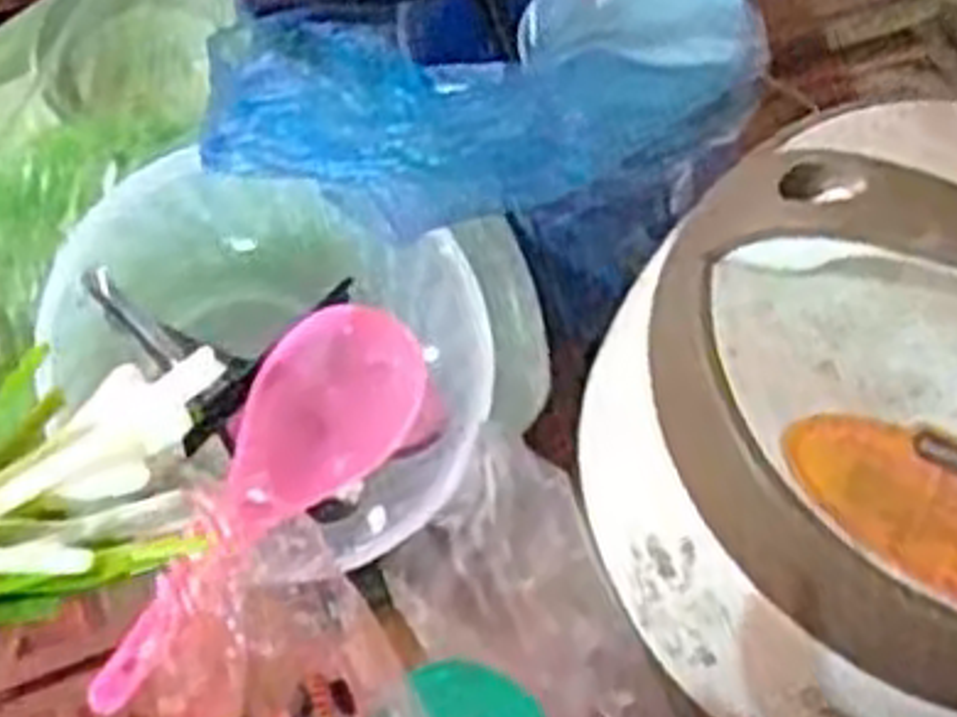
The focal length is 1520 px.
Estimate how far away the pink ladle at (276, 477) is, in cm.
60.7
